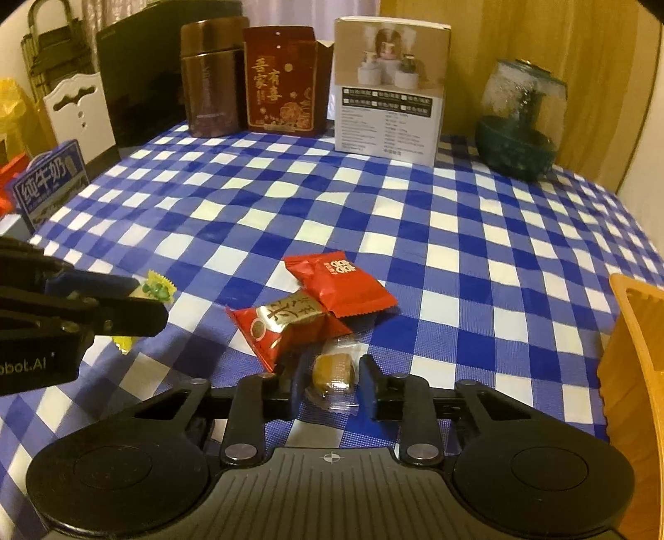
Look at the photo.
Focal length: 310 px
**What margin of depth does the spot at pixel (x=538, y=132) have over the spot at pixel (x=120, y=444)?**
Seen from the camera, the spot at pixel (x=538, y=132) lies further off than the spot at pixel (x=120, y=444) by about 25.2 cm.

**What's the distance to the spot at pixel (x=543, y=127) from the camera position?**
The spot at pixel (x=543, y=127) appears at a camera distance of 29.5 cm.

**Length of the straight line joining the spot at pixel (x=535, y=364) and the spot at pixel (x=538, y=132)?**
Taking depth into account, the spot at pixel (x=535, y=364) and the spot at pixel (x=538, y=132) are 31.6 cm apart.

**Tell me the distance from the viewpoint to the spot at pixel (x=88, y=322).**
The spot at pixel (x=88, y=322) lies at roughly 9.1 cm from the camera.

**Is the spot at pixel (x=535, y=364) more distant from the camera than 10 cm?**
yes

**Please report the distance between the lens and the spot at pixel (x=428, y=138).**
The distance from the camera to the spot at pixel (x=428, y=138) is 33.4 cm.

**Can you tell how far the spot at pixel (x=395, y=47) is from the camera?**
In camera coordinates, the spot at pixel (x=395, y=47) has a depth of 26.5 cm.

